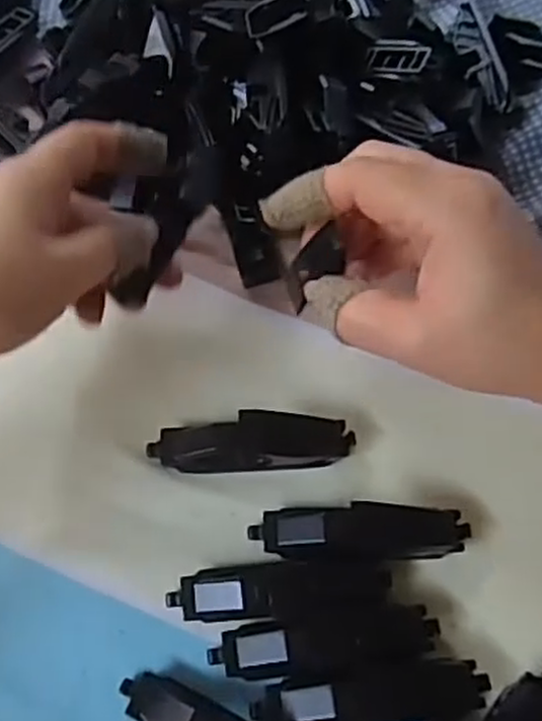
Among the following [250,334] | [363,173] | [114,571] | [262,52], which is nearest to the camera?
[363,173]

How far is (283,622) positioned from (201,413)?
9.0 cm

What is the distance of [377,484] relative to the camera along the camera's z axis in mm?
315

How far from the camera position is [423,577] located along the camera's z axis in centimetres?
30.0

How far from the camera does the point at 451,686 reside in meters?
0.28

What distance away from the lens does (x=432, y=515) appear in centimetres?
30.2

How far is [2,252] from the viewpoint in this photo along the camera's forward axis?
238 millimetres

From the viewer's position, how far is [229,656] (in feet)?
0.92

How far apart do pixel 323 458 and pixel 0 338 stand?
0.443 feet

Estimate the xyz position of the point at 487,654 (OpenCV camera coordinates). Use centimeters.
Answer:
(7.9, 10.7, 29.0)

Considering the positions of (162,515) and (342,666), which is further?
(162,515)

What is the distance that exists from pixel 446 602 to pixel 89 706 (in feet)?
0.45

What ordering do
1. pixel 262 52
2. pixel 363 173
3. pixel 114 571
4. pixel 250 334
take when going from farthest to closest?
pixel 262 52 > pixel 250 334 > pixel 114 571 > pixel 363 173

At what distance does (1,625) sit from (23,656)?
14 mm

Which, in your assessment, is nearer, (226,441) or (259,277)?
(226,441)

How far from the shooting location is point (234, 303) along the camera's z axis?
1.093 feet

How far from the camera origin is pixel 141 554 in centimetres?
30.0

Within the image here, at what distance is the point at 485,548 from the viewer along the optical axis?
0.30 metres

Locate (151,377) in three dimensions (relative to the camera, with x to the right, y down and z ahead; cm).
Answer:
(-5.0, 0.7, 32.0)

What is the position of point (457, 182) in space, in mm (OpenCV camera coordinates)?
(60, -58, 254)

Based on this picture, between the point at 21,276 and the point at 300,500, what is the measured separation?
142 millimetres

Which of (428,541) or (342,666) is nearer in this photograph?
(342,666)

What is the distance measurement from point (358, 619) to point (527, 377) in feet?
0.34
